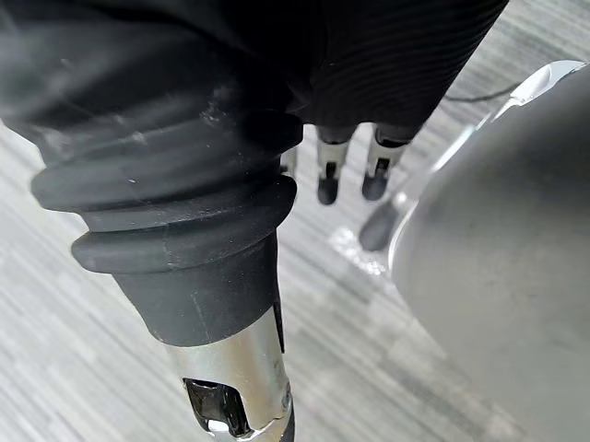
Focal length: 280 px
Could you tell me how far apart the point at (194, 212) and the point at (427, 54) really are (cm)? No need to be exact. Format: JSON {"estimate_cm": 8}
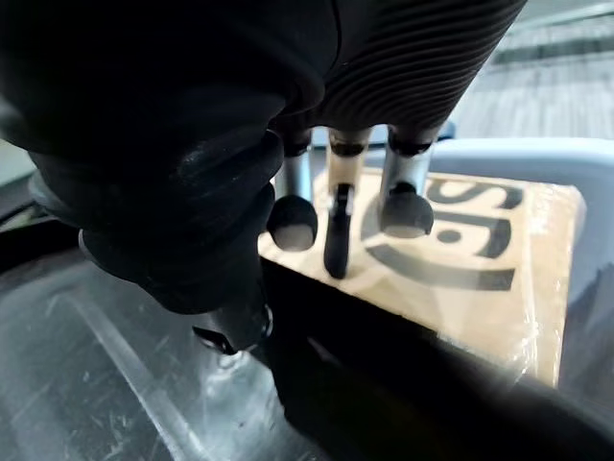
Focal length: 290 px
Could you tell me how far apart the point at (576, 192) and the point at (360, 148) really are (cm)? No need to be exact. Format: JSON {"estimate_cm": 13}
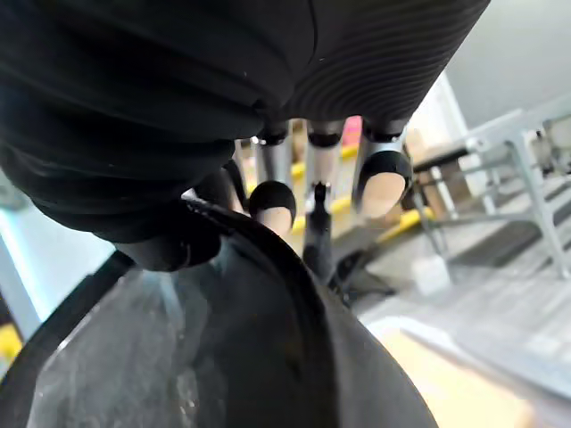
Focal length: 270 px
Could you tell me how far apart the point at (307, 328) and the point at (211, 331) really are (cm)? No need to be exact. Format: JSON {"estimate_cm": 3}
